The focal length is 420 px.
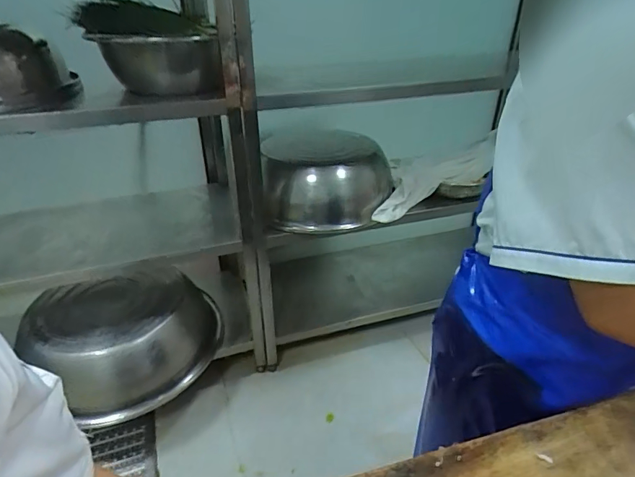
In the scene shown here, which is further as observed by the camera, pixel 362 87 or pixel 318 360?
pixel 318 360

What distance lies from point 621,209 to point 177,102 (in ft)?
3.343

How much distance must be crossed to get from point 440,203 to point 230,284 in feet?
3.153

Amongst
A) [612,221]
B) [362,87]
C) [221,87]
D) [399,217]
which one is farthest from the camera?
[399,217]

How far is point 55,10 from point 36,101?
0.270 m

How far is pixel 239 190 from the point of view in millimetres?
1461

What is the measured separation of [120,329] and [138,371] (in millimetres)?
161

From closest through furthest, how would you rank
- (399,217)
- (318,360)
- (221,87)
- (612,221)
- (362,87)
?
(612,221) → (221,87) → (362,87) → (399,217) → (318,360)

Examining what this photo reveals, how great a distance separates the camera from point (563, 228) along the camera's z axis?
418 millimetres

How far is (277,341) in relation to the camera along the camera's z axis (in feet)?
5.301

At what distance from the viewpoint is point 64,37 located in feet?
3.642

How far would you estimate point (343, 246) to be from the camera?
2.058 metres

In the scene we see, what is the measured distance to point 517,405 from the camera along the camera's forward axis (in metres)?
0.613

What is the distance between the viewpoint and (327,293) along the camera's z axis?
1.904 metres

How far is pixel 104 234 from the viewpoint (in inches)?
52.66

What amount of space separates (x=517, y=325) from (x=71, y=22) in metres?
1.181

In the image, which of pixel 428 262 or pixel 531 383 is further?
pixel 428 262

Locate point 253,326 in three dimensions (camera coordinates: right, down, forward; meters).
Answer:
(-0.265, 0.364, 1.732)

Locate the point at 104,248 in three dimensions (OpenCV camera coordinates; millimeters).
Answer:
(-650, 30, 1275)

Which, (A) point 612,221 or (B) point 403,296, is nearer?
(A) point 612,221

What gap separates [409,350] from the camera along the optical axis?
173.3cm

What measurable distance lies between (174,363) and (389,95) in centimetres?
112.8

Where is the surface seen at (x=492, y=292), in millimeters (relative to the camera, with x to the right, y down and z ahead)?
(250, 77, 597)
